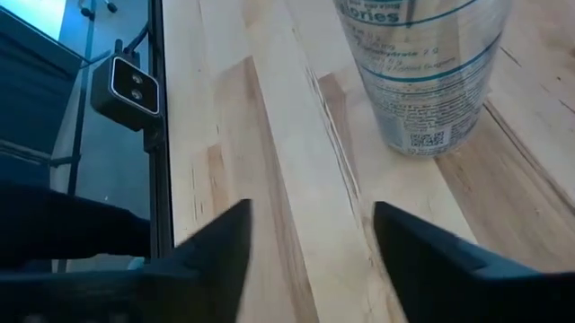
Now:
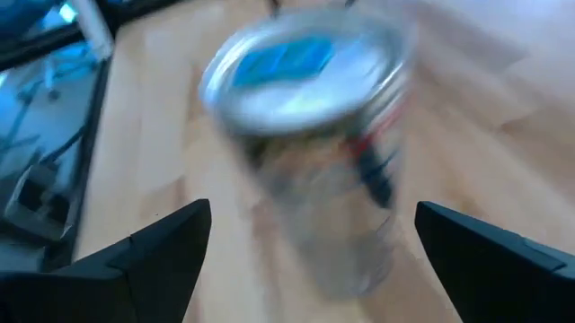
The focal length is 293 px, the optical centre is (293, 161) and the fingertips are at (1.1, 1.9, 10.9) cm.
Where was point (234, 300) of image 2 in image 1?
[310, 159]
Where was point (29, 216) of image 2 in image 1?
[127, 98]
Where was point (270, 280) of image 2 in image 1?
[344, 140]
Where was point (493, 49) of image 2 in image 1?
out of view
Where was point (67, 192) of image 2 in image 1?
[152, 77]
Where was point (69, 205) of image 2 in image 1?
[155, 90]
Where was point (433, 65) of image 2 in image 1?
out of view
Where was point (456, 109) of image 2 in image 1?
out of view
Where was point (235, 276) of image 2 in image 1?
[310, 140]
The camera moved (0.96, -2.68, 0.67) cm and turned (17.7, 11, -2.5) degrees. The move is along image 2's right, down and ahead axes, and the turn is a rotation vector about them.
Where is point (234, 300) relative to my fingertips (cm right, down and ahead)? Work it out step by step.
Match in image 1: (310, 159)
Lens distortion: small
With the camera's turn undone = (310, 159) rotated by (-17.7, -11, 2.5) degrees = (251, 252)
Shift in y = 252 - 300 = -48 px
Pixels from centre = 252 - 161 = 91 px
Depth = (focal length * move down - pixels from centre * move ahead) / shift = (293 * (-2.68) - 91 * 0.67) / (-48) = (-785.24 - 60.97) / (-48) = -846.21 / (-48) = 17.6 cm
Right of the camera = (x - centre x) * depth / focal length = (234 - 293) * 17.6 / 293 = -3.5 cm
Down from the camera = (y - centre y) * depth / focal length = (300 - 161) * 17.6 / 293 = 8.3 cm
Offset = (right, down, depth) - fingertips = (-3.5, 8.3, 17.6) - (1.1, 1.9, 10.9) = (-4.6, 6.4, 6.7) cm
Would the fingertips close on that exact spot? no
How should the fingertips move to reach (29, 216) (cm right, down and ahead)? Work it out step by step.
Match in image 1: (127, 98)
Lens distortion: small
With the camera's turn undone = (127, 98) rotated by (-17.7, -11, 2.5) degrees = (49, 178)
Shift in y = 178 - 216 = -38 px
Pixels from centre = 178 - 161 = 17 px
Depth = (focal length * move down - pixels from centre * move ahead) / shift = (293 * (-2.68) - 17 * 0.67) / (-38) = (-785.24 - 11.39) / (-38) = -796.63 / (-38) = 21.0 cm
Right of the camera ~ -19.2 cm
Down from the camera ~ 4.0 cm
Offset = (right, down, depth) - fingertips = (-19.2, 4.0, 21.0) - (1.1, 1.9, 10.9) = (-20.3, 2.1, 10.1) cm
Would the fingertips close on that exact spot? no
